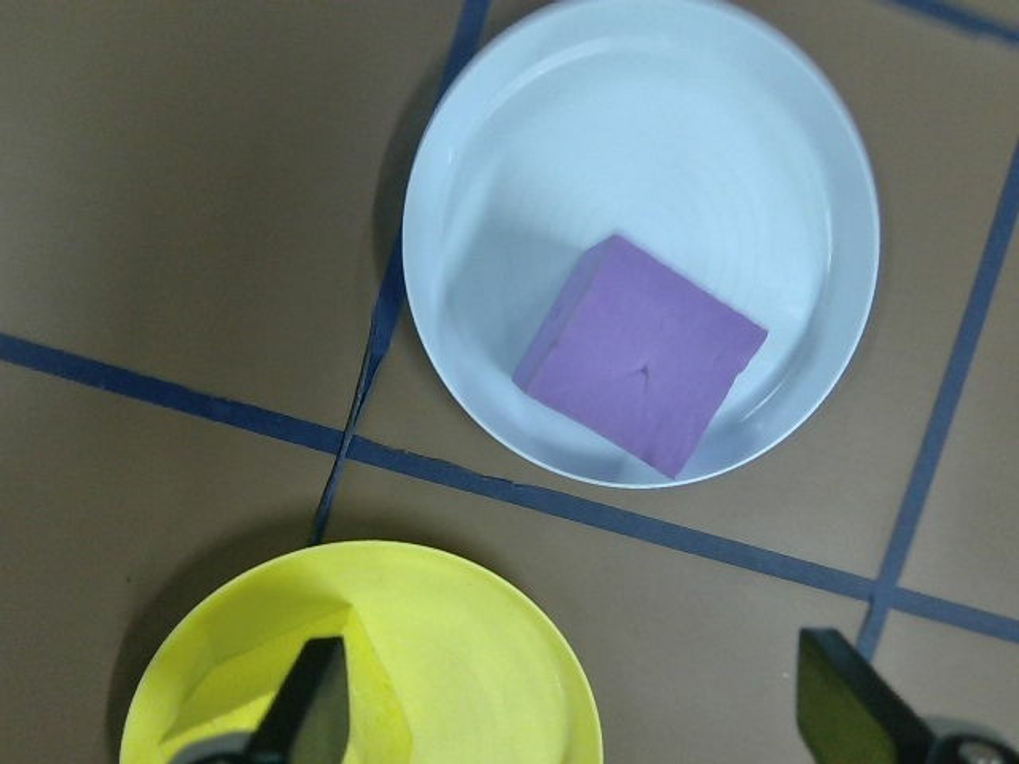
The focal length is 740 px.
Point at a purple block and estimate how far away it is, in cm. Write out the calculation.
Position in the image: (640, 355)
Edges: (589, 428), (687, 277)
Apparent size = sqrt((687 - 589)^2 + (428 - 277)^2) = 180 px
True size: about 5.8 cm
Depth = focal length * true size / apparent size = 740 * 5.8 / 180 = 23.8 cm
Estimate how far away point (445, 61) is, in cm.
28.9
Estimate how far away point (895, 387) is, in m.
0.315
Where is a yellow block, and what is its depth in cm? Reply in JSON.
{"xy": [374, 678], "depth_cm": 29.0}
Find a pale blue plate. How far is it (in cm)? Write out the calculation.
Position in the image: (765, 142)
Edges: (403, 244), (879, 244)
Apparent size = 879 - 403 = 476 px
True size: about 18.9 cm
Depth = focal length * true size / apparent size = 740 * 18.9 / 476 = 29.4 cm
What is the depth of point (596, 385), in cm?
23.7
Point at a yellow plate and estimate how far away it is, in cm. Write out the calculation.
Position in the image: (526, 637)
Edges: (156, 652), (573, 652)
Apparent size = 573 - 156 = 417 px
True size: about 16.0 cm
Depth = focal length * true size / apparent size = 740 * 16.0 / 417 = 28.4 cm
